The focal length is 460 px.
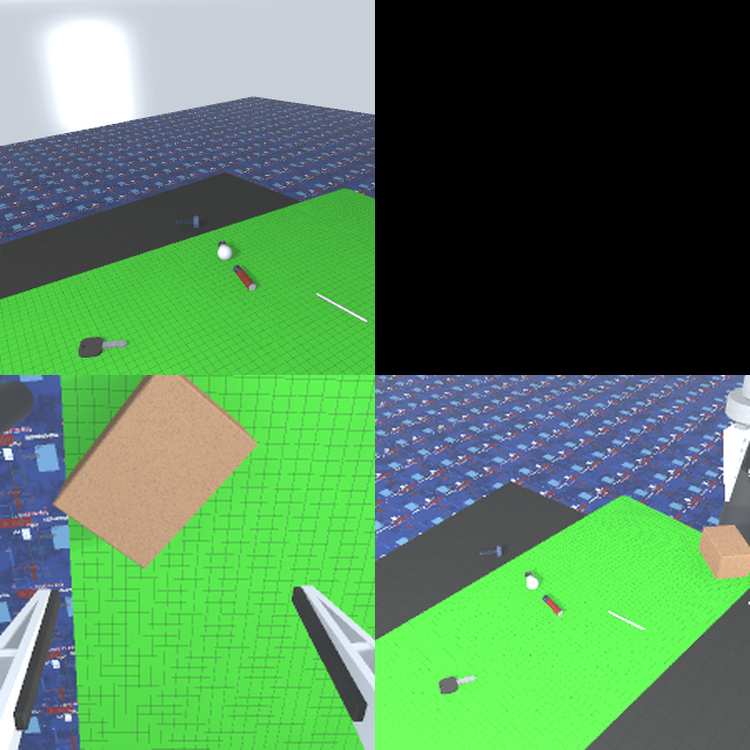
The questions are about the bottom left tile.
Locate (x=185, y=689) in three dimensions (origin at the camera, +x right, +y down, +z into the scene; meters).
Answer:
(-0.002, 0.090, 0.339)

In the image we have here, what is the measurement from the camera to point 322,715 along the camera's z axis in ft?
1.181

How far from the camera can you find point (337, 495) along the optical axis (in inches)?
10.86

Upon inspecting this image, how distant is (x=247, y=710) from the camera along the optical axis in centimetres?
35.3

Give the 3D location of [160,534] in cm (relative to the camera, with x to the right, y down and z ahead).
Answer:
(-1.3, -1.4, 22.6)

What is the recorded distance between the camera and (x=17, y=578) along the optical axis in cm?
127.4

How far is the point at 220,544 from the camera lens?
0.286 metres

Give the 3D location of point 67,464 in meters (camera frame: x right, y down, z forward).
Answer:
(-0.068, -0.056, 0.255)

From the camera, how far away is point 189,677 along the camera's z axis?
335 millimetres

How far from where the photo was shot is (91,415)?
0.243 meters

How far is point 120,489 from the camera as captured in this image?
0.701 ft

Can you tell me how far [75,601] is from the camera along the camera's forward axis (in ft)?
0.979

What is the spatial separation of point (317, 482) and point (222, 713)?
18.5 centimetres
